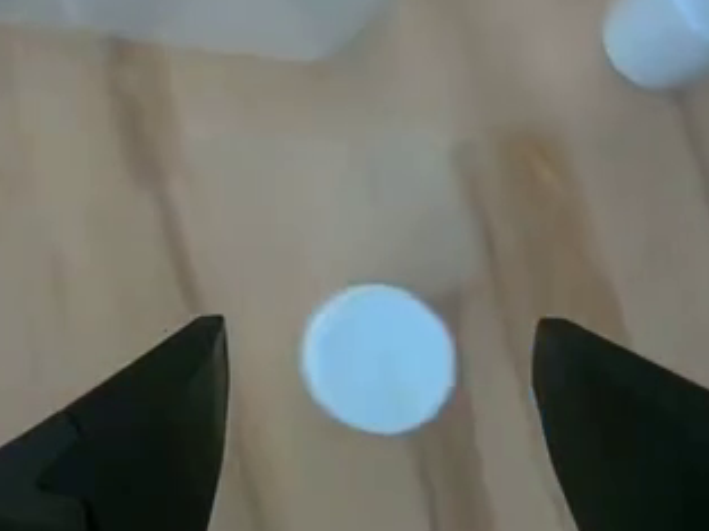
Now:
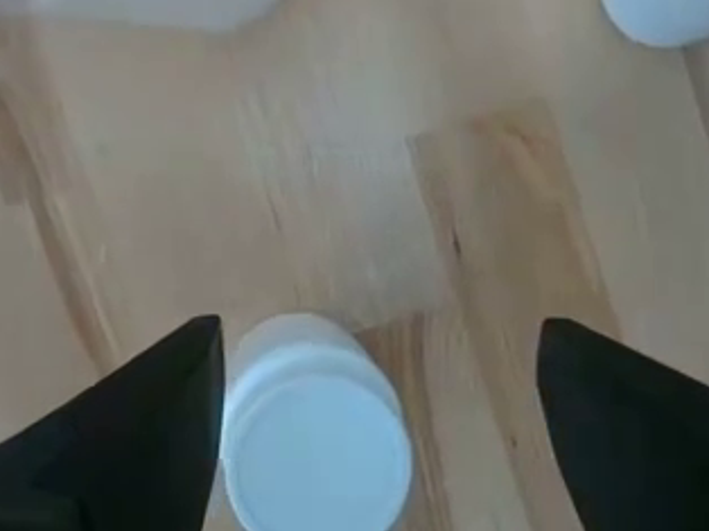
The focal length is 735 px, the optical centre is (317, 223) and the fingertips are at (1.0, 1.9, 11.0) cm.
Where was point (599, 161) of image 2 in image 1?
[605, 177]
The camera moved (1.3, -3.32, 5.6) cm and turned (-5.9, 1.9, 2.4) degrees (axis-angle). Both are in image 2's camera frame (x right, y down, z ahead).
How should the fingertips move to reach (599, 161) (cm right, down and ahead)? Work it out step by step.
Same point in image 1: (605, 177)
Lens distortion: small
Without the rotation = (605, 177) rotated by (5.9, -1.9, -2.4) degrees = (577, 90)
Shift in y = 90 − 161 = -71 px
Pixels from centre = 90 − 223 = -133 px
Depth = (focal length × move down − pixels from centre × move ahead) ÷ shift = (735 × (-3.32) − (-133) × 5.6) ÷ (-71) = (-2440.2 − (-744.8)) ÷ (-71) = -1695.4 ÷ (-71) = 23.9 cm
Right of the camera = (x − centre x) × depth ÷ focal length = (599 − 317) × 23.9 ÷ 735 = 9.2 cm
Down from the camera = (y − centre y) × depth ÷ focal length = (161 − 223) × 23.9 ÷ 735 = -2.0 cm
Offset = (right, down, depth) − fingertips = (9.2, -2.0, 23.9) − (1.0, 1.9, 11.0) = (8.2, -3.9, 12.9) cm
Would the fingertips close on that exact spot? no
